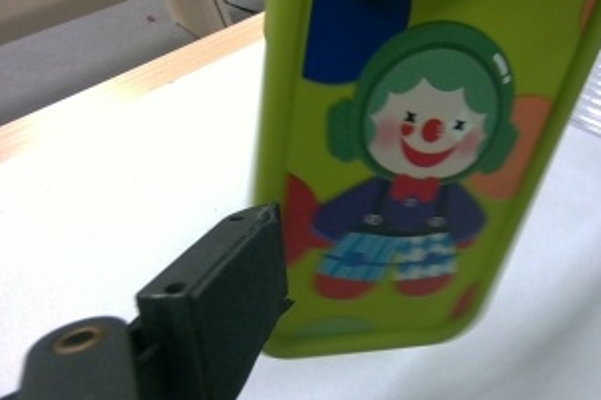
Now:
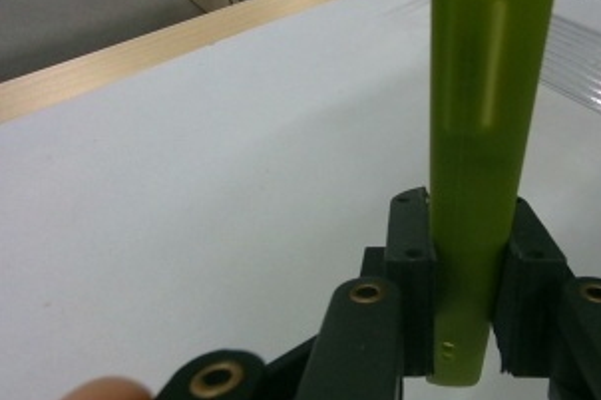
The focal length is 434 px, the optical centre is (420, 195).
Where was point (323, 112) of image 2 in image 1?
hidden
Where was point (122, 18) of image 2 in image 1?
[126, 56]
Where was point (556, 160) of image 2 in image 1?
hidden
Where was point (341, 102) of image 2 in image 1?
hidden
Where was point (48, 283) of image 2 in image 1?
out of view
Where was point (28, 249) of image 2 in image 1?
out of view
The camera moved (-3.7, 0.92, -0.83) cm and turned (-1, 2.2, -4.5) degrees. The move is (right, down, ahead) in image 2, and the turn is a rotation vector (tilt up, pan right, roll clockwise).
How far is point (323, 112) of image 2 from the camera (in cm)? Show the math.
In image 1: hidden, so can't triangulate
Estimated depth ≈ 29.6 cm
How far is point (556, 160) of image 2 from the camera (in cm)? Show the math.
In image 1: hidden, so can't triangulate
Estimated depth ≈ 27.0 cm
